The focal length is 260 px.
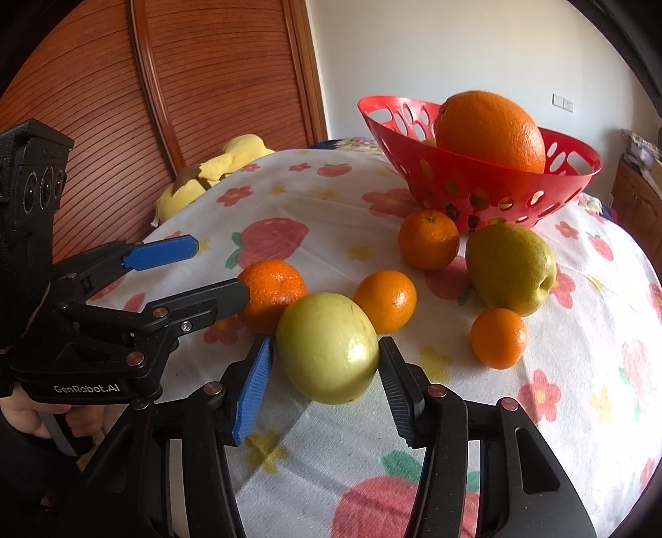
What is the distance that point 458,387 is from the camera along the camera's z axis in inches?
4.55

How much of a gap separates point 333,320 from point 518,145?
14.5 centimetres

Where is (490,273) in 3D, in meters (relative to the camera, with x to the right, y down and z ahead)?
(0.096, 0.000, 0.125)

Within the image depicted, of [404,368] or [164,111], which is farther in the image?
[164,111]

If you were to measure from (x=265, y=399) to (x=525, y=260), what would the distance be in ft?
0.534

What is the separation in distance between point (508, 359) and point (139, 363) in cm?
16.3

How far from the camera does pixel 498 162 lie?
0.372 feet

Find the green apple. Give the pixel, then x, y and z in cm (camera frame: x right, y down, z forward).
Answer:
(327, 347), at (0.1, 2.9, 9.8)

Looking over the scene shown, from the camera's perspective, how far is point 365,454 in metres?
0.100

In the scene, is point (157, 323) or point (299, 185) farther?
point (299, 185)

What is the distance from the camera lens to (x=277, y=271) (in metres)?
0.142

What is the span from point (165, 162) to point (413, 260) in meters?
0.826

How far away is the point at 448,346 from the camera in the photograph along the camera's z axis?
135 mm

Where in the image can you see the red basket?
(570, 174)

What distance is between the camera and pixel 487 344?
4.36 inches

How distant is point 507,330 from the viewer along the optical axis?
0.341 ft

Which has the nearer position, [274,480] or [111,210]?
[274,480]

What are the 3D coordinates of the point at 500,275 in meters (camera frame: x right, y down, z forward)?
(0.099, 0.001, 0.118)

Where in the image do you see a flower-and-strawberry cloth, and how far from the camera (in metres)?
(331, 199), 0.276 metres

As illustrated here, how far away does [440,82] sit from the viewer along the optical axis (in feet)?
4.280

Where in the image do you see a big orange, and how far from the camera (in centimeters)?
(490, 128), 10.7 centimeters
